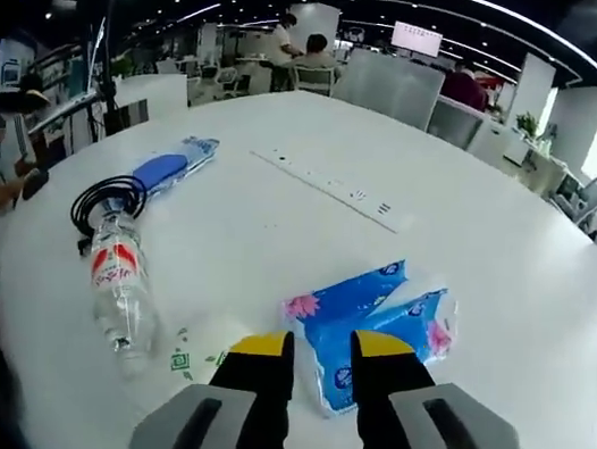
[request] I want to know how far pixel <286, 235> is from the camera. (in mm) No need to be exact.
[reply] 281 mm.
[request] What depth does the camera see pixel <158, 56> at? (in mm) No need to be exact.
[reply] 3546 mm.
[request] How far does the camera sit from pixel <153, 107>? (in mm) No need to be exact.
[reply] 1651 mm.
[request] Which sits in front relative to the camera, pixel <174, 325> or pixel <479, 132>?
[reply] Pixel <174, 325>.
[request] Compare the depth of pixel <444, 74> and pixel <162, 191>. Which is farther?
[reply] Pixel <444, 74>.
